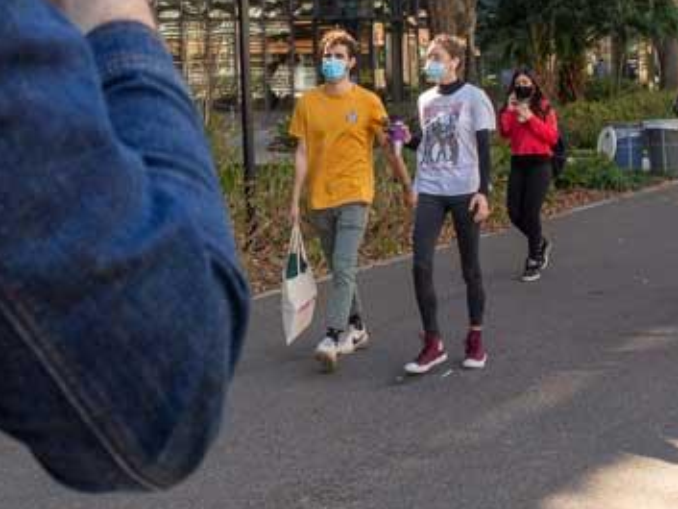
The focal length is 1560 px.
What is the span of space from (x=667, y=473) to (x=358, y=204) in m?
3.77

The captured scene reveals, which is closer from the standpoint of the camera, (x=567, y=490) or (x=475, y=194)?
(x=567, y=490)

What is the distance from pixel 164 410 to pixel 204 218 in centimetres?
12

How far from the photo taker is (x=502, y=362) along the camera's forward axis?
9484mm

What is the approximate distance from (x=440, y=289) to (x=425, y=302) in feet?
10.8

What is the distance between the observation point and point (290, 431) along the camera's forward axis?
786 cm

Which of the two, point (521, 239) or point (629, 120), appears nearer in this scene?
point (521, 239)

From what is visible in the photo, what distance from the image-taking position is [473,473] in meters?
6.83

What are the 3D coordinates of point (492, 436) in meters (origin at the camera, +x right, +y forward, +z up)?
(0.74, 7.51, -0.88)

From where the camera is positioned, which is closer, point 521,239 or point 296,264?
point 296,264

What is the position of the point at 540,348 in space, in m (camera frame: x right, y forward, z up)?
(1.28, 9.87, -0.60)

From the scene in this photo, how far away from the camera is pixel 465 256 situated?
9.71 m

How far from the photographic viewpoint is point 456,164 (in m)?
9.79

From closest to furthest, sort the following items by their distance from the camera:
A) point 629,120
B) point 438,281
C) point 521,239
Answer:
point 438,281 < point 521,239 < point 629,120

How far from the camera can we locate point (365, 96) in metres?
9.98

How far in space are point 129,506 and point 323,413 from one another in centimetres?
192

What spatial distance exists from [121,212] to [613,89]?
35887 millimetres

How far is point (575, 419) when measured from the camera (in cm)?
776

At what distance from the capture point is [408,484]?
6.71 m

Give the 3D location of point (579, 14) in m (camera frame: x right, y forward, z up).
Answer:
(5.03, 32.45, 5.04)

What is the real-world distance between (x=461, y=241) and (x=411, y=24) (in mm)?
33633

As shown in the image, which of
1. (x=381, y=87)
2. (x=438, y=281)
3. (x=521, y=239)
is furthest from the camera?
(x=381, y=87)

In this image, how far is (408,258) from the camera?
14644mm
